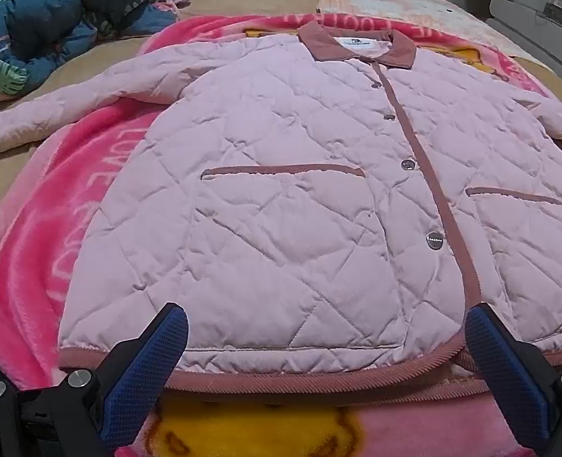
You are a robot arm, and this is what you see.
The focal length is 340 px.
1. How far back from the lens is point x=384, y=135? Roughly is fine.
35 centimeters
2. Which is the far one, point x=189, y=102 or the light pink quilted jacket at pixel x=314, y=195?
point x=189, y=102
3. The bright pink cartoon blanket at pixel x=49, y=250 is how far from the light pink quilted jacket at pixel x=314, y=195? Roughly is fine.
24 centimeters
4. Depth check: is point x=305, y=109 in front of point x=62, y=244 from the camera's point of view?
nope
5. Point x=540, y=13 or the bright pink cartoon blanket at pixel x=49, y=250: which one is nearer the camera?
the bright pink cartoon blanket at pixel x=49, y=250
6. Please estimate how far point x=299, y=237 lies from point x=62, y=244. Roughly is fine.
22 centimeters
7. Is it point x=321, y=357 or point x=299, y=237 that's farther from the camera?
point x=299, y=237
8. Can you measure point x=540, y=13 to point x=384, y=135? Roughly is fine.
221 centimeters
